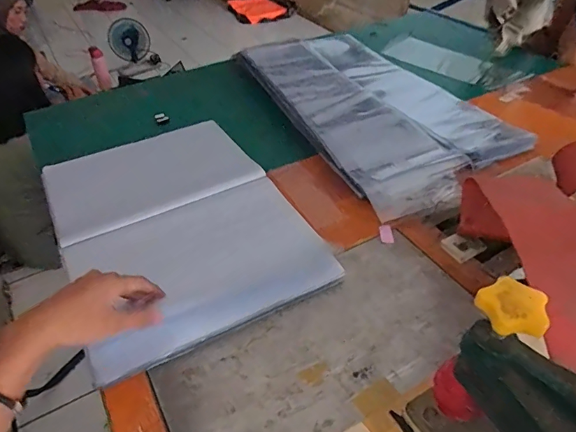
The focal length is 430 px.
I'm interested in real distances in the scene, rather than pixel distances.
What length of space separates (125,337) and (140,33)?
8.401 feet

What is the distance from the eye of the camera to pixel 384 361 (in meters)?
0.499

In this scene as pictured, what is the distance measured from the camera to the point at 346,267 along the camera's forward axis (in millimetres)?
595

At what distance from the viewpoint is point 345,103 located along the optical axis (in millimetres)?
814

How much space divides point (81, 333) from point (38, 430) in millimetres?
1032

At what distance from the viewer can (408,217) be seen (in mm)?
648

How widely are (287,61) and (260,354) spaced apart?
2.227 ft

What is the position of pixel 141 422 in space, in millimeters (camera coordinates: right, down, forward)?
(-152, 215, 442)

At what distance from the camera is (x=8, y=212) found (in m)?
1.551

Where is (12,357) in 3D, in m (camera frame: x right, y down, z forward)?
(-0.249, 0.128, 0.376)

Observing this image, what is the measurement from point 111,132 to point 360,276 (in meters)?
0.726

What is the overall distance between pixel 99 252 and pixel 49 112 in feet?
1.651

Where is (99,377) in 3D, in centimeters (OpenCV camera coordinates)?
(-20.9, 18.0, 46.9)

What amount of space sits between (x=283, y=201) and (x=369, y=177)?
0.140 m

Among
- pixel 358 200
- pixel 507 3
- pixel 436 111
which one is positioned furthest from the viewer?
pixel 507 3

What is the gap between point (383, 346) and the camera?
512 mm

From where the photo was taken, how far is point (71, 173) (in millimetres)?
731

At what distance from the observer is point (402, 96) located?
3.089 ft

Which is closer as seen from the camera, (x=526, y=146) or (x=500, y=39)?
(x=526, y=146)

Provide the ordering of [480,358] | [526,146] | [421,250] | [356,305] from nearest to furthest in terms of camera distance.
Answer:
[480,358], [356,305], [421,250], [526,146]

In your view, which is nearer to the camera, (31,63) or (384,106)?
(384,106)

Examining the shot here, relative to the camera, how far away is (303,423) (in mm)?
444

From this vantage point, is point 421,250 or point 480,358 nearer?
point 480,358
